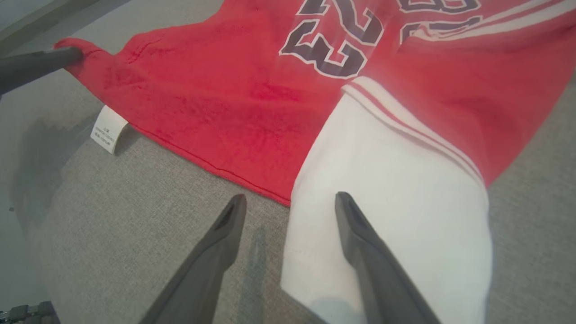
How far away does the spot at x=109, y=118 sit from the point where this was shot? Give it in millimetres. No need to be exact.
~174 mm

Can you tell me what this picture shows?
A red and white piece of clothing with dark, white-edged lettering is spread on a gray surface, with dark gripper fingers reaching in from the edges.

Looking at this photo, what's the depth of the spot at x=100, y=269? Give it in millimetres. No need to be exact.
~135 mm

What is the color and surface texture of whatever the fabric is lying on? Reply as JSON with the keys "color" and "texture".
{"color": "gray", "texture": "finely speckled"}

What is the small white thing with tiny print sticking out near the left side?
A fabric tag

